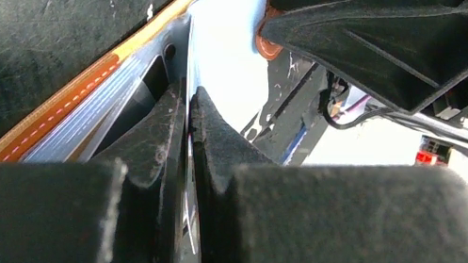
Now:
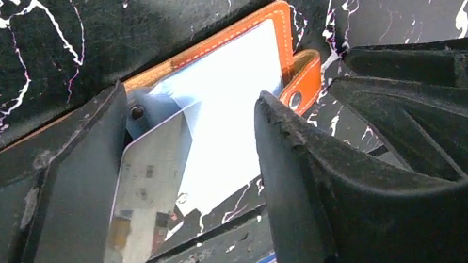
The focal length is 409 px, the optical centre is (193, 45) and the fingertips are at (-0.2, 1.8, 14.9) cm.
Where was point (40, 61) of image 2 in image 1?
out of view
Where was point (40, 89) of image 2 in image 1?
out of view
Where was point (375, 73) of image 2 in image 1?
[302, 3]
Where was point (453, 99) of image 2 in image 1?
[398, 3]
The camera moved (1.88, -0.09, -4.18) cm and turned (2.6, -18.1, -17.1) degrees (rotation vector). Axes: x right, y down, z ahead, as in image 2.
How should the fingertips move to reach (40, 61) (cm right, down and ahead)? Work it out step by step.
Match in image 1: out of view, so can't triangulate
Depth by eye ≈ 13.8 cm
Right of the camera = (x − centre x) × depth ÷ focal length = (40 − 193) × 13.8 ÷ 409 = -5.2 cm
Down from the camera = (y − centre y) × depth ÷ focal length = (61 − 45) × 13.8 ÷ 409 = 0.5 cm
Offset = (right, down, depth) − fingertips = (-5.2, 0.5, 13.8) − (-0.2, 1.8, 14.9) = (-5.0, -1.3, -1.1) cm
Would the fingertips close on that exact spot? maybe
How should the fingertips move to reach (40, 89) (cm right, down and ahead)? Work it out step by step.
Match in image 1: out of view, so can't triangulate
Depth by eye ≈ 14.3 cm
Right of the camera = (x − centre x) × depth ÷ focal length = (40 − 193) × 14.3 ÷ 409 = -5.3 cm
Down from the camera = (y − centre y) × depth ÷ focal length = (89 − 45) × 14.3 ÷ 409 = 1.5 cm
Offset = (right, down, depth) − fingertips = (-5.3, 1.5, 14.3) − (-0.2, 1.8, 14.9) = (-5.1, -0.3, -0.6) cm
Would the fingertips close on that exact spot? no
